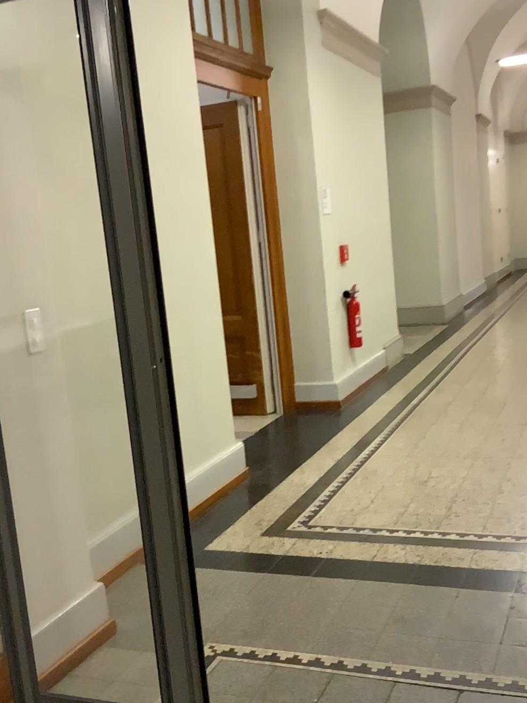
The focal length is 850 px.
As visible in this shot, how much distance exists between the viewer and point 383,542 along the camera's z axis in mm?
3759

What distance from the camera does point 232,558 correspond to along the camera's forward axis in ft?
12.3

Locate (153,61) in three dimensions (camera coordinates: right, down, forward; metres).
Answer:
(-0.55, -1.45, 4.27)

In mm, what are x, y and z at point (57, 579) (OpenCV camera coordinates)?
(-585, 646, 2410)

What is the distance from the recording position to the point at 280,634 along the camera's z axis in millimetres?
3001

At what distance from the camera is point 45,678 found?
2117mm

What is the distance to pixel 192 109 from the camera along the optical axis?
455 centimetres

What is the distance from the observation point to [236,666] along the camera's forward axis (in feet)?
9.18

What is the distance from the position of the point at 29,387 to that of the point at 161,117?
2579 millimetres

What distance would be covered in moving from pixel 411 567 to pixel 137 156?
84.1 inches

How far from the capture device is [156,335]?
2.19m

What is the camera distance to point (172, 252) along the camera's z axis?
432cm

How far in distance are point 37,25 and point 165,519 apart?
4.09 feet

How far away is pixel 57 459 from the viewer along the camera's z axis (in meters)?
2.11

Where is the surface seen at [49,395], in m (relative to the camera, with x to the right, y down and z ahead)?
(-0.52, 0.11, 2.05)
